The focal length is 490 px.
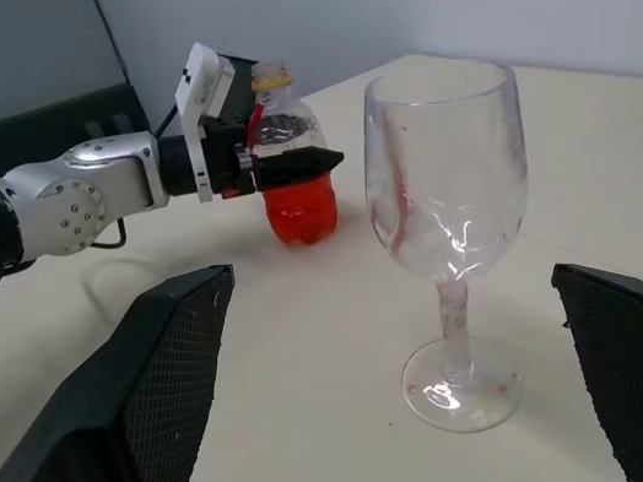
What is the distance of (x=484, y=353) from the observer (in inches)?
11.69

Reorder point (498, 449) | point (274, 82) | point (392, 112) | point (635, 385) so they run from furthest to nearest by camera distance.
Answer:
point (274, 82) → point (498, 449) → point (392, 112) → point (635, 385)

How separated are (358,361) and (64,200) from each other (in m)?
0.229

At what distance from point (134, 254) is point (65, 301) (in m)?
0.072

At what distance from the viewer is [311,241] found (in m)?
0.434

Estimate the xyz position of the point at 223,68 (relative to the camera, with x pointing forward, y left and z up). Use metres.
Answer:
(0.355, 0.071, 0.127)

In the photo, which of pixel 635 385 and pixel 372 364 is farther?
pixel 372 364

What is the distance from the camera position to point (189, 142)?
369 mm

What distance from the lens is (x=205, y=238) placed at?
0.473 metres

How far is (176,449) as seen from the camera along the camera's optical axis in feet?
0.238

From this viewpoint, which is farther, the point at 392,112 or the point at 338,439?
the point at 338,439

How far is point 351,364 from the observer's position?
0.313 meters

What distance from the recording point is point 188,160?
0.382 metres

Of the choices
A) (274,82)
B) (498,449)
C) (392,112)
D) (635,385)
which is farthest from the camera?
(274,82)

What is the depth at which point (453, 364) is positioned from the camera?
28.5 centimetres

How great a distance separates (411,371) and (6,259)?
0.879 ft

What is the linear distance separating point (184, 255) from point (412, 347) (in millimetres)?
240

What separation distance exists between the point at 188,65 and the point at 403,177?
0.795ft

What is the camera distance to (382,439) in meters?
0.266

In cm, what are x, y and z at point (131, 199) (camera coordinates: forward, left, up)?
(38.3, 14.7, 3.3)

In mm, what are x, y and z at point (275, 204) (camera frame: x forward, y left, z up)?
(417, 39, 32)

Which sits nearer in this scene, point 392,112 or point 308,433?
point 392,112

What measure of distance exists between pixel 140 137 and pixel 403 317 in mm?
249
